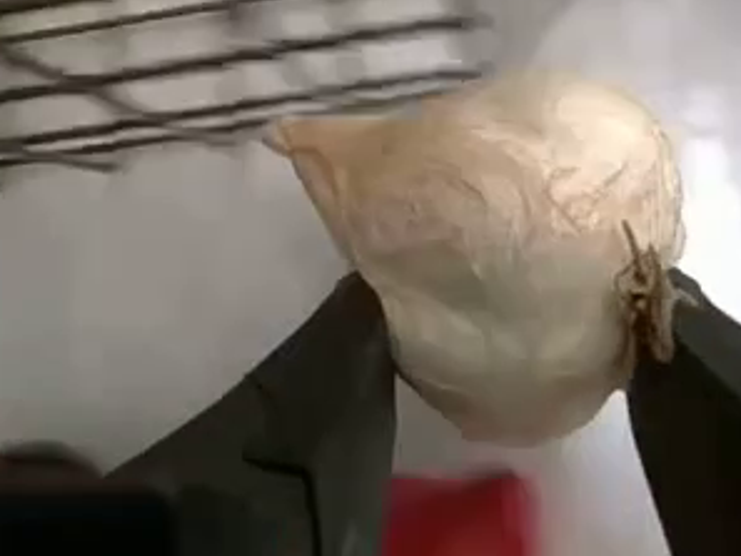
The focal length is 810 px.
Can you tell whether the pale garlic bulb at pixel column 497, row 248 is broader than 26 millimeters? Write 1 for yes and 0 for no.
1
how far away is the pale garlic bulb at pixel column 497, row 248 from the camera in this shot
approx. 9 centimeters
